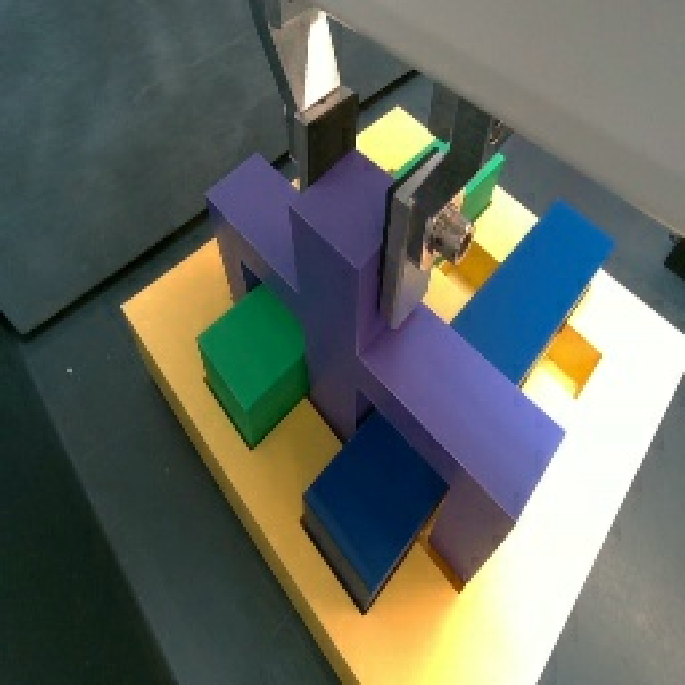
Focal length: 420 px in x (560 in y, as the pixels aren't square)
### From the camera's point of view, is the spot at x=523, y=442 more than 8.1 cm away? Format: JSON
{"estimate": true}

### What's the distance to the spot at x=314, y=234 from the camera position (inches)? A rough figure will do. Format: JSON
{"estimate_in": 5}

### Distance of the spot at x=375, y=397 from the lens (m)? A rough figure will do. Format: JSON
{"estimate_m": 0.15}

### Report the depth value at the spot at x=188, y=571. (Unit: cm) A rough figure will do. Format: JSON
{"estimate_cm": 22}

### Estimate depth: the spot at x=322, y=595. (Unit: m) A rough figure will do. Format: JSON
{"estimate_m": 0.17}

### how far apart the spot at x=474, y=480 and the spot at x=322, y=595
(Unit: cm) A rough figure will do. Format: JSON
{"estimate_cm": 8}

